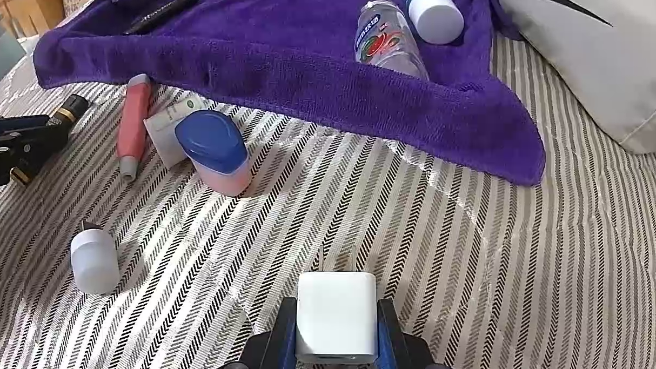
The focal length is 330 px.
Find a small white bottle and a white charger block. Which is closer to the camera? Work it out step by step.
Small white bottle: at (433, 13), depth ~ 18.8 cm
White charger block: at (337, 310), depth ~ 10.2 cm
Comparison: 10.2 < 18.8
Answer: white charger block
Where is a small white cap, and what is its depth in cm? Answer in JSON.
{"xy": [94, 267], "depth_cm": 11.2}
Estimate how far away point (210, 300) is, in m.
0.126
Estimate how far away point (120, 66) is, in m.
0.178
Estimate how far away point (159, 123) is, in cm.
13.7
